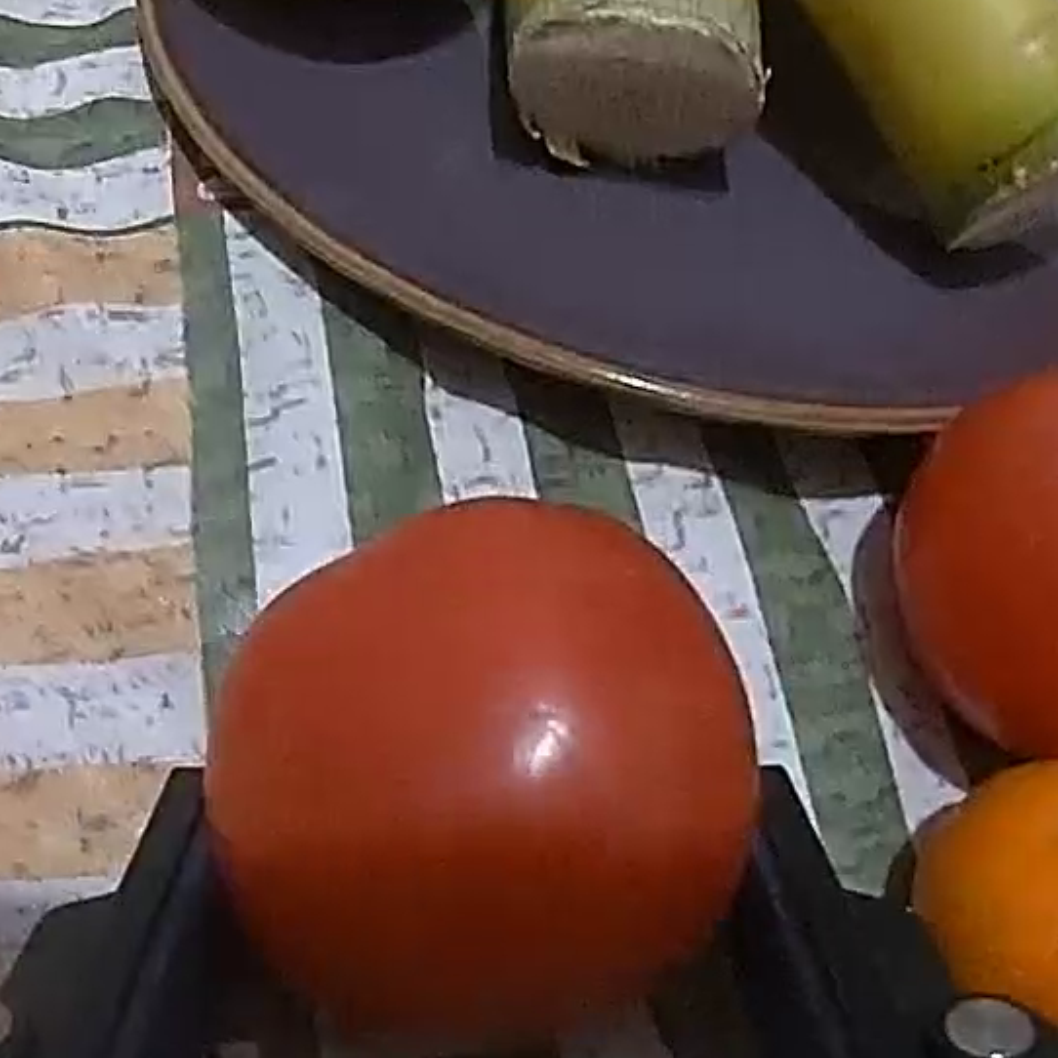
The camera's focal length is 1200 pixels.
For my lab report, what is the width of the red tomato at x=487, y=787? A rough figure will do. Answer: About 5 cm
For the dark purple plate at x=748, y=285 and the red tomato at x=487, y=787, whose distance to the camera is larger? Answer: The dark purple plate
